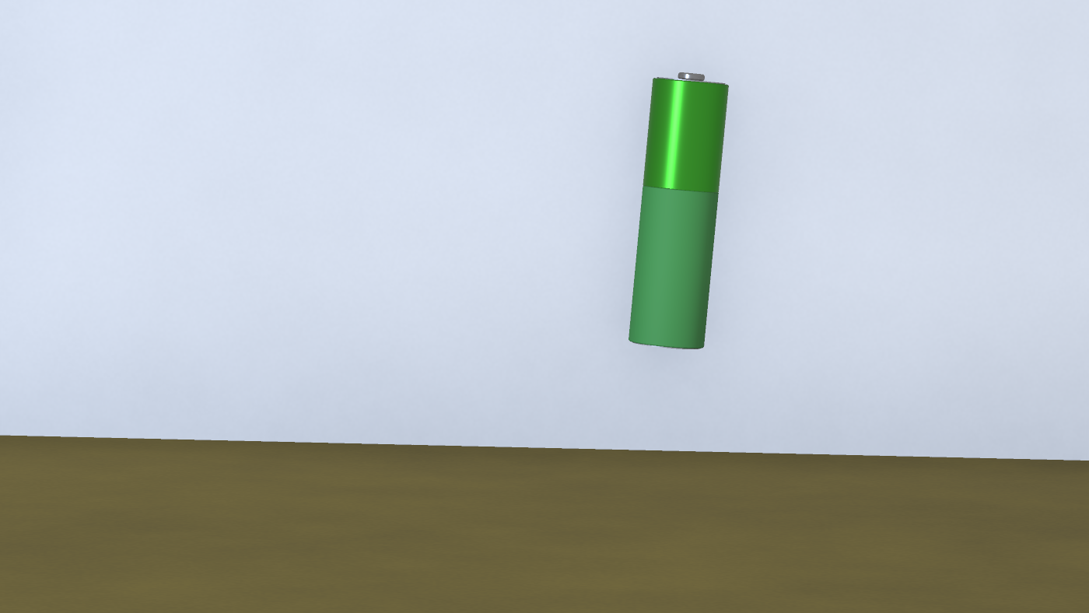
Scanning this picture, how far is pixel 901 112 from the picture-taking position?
60.4 cm

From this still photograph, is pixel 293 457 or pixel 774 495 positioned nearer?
pixel 774 495

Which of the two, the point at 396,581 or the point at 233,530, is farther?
the point at 233,530

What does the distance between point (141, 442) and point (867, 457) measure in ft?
0.452

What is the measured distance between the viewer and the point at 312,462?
576mm

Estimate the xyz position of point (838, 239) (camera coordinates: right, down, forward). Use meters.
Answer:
(0.056, -0.013, 0.606)

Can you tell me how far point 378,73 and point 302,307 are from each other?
0.047 meters

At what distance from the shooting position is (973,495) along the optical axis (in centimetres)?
55.0

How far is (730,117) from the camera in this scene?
1.983 ft

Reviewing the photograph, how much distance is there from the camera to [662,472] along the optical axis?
22.58 inches

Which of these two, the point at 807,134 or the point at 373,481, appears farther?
the point at 807,134

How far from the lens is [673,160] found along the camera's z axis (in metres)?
0.591

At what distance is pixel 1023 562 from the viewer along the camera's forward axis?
1.550 ft

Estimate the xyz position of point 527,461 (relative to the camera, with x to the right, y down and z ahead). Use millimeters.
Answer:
(-3, 29, 585)

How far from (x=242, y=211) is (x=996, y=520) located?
16.6 centimetres

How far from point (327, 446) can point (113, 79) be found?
81mm

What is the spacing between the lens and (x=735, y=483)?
1.838 feet
